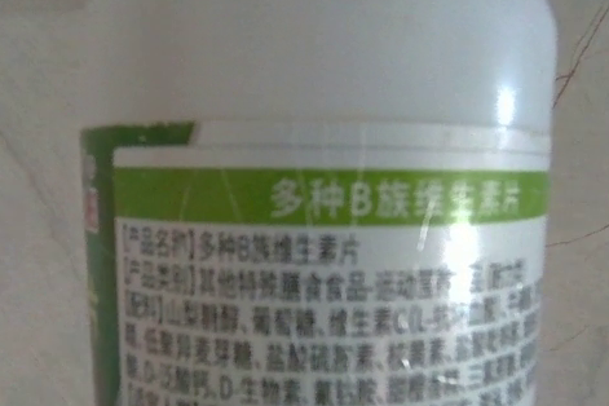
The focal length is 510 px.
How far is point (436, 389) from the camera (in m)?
0.047
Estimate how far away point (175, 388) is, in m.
0.048
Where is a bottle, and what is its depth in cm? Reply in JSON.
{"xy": [317, 136], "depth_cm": 4.5}
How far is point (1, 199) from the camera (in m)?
0.174
